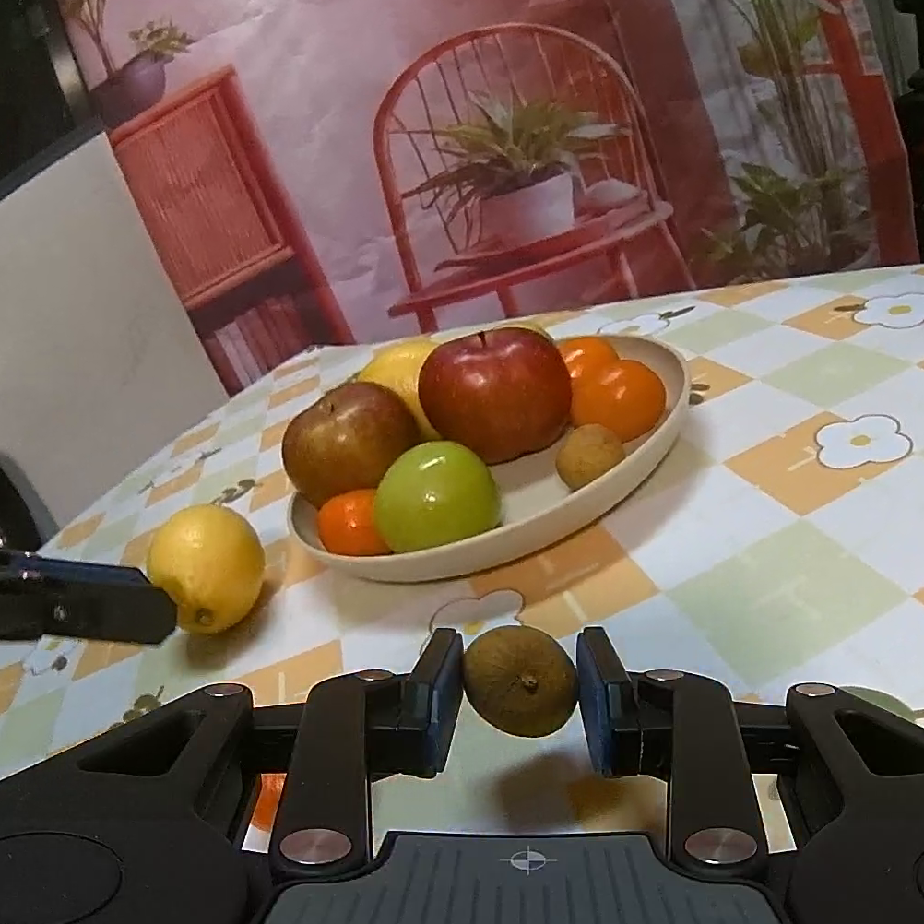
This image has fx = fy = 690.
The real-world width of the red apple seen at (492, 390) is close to 0.066 meters.
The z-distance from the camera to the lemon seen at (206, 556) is 0.269 meters.
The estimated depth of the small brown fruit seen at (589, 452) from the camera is 0.267 meters.
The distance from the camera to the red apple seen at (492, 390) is 0.294 meters.
